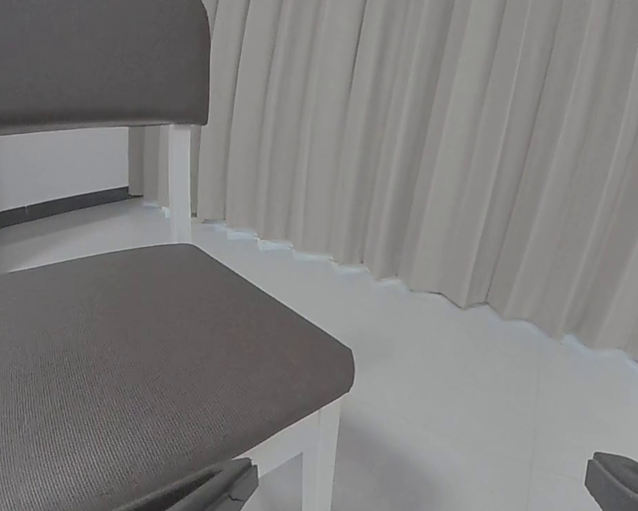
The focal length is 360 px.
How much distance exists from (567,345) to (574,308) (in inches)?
5.88

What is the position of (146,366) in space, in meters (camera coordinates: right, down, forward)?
(-0.135, 0.081, 0.265)

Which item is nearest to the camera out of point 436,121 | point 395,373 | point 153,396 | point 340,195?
point 153,396

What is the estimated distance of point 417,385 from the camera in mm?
904

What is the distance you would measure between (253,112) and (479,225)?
3.835ft

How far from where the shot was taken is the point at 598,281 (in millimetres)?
1055

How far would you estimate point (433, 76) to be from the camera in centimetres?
125.3

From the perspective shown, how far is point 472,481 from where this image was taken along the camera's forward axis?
0.610 meters

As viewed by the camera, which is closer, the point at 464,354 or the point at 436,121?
the point at 464,354

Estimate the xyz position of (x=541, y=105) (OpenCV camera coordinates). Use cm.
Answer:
(76.7, -56.6, 108.8)

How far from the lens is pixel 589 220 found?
1.006 m

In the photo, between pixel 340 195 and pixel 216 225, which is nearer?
pixel 340 195

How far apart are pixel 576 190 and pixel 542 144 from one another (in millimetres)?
212

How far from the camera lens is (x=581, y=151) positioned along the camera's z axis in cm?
101.8

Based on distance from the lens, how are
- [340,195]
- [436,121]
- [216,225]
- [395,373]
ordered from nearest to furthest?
[395,373] → [436,121] → [340,195] → [216,225]

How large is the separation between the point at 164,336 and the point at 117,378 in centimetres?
6.2

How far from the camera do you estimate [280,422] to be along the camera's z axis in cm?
23.4

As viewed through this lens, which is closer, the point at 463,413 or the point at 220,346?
the point at 220,346

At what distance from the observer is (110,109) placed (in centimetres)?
40.2

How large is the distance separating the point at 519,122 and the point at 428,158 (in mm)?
367

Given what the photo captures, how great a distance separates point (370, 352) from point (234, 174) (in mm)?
1196

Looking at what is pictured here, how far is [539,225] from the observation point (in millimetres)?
1116

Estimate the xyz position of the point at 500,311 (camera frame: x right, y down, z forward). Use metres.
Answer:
(0.715, 0.221, 1.295)
